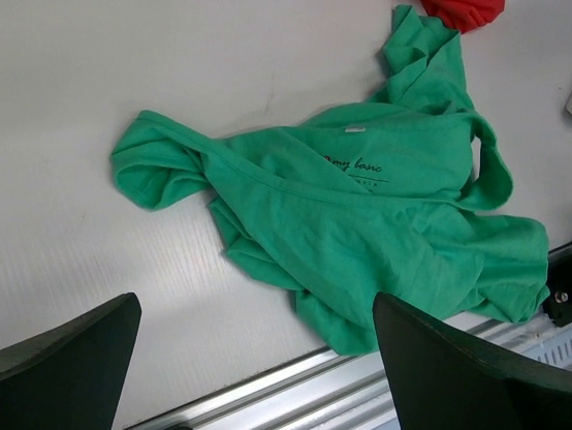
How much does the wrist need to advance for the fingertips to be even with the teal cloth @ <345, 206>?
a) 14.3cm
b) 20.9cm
a) 14.3cm
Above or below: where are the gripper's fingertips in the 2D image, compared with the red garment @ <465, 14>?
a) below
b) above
a) below
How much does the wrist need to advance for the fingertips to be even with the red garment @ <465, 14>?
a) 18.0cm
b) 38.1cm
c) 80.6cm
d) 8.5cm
b) 38.1cm
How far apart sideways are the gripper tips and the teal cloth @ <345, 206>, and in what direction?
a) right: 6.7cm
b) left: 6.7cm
a) right: 6.7cm
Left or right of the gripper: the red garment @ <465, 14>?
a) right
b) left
a) right
